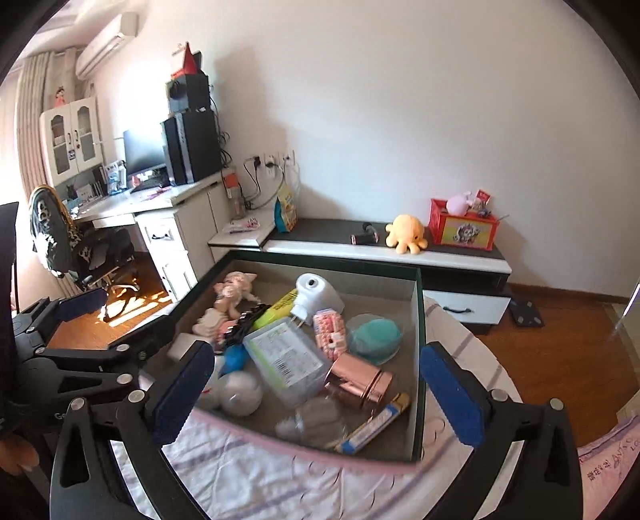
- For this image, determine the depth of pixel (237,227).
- The camera sees pixel (237,227) at a depth of 122.0 centimeters.
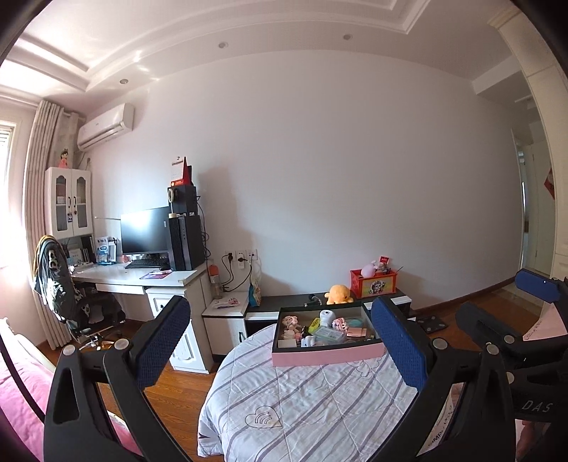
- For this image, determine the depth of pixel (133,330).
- The camera sees pixel (133,330) at a depth of 171.5 centimeters.
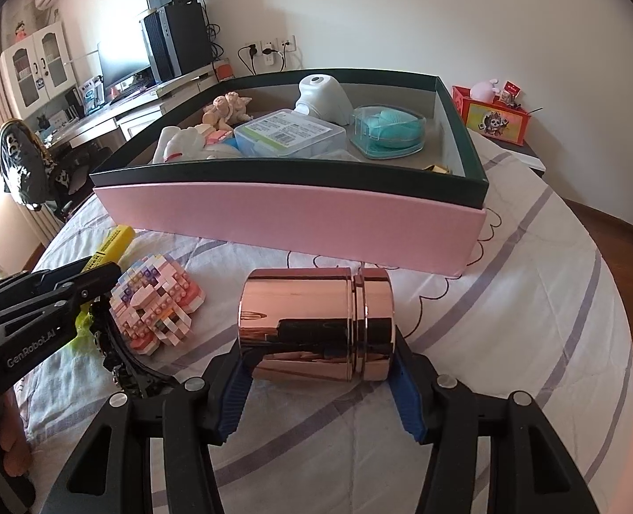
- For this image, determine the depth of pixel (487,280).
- The camera sees pixel (487,280) at a depth of 12.8 centimeters.
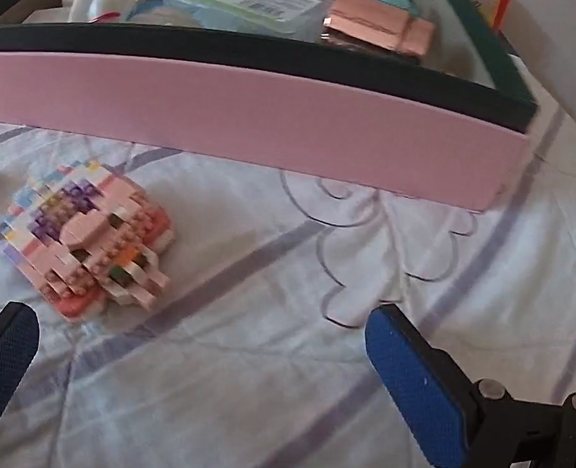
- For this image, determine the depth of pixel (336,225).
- The camera sees pixel (336,225) at a depth of 15.2 centimeters.
